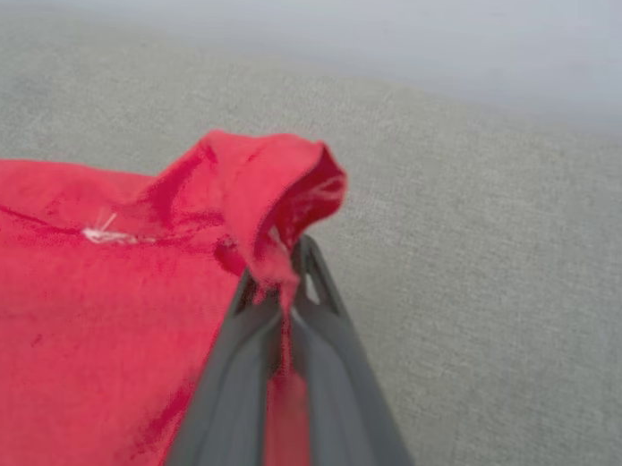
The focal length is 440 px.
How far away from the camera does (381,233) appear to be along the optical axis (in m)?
0.273

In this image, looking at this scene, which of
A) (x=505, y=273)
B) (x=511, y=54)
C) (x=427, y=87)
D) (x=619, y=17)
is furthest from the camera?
(x=427, y=87)

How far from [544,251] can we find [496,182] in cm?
5.6

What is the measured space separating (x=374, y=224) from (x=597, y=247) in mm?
132

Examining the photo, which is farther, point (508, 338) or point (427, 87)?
point (427, 87)

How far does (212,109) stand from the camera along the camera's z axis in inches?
13.22

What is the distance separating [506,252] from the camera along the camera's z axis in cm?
26.7

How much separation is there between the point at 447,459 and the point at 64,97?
370mm

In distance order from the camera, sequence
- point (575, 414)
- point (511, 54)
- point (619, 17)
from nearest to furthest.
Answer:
point (575, 414) < point (619, 17) < point (511, 54)

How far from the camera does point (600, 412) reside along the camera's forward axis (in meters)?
0.221

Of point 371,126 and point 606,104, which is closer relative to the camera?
point 371,126

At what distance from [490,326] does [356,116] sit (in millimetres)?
177

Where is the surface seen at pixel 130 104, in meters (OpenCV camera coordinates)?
(-0.145, -0.104, 0.339)

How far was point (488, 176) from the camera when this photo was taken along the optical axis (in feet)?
0.986

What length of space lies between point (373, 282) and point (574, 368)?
109 millimetres

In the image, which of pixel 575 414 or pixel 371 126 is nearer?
pixel 575 414

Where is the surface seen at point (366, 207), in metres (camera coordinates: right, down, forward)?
(0.035, -0.017, 0.283)

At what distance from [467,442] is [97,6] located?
701mm

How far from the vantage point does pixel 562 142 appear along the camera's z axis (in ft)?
1.066

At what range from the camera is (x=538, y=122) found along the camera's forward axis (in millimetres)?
337

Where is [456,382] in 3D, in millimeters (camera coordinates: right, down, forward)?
(73, 75, 226)

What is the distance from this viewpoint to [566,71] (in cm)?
46.6

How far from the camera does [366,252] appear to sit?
26.4cm
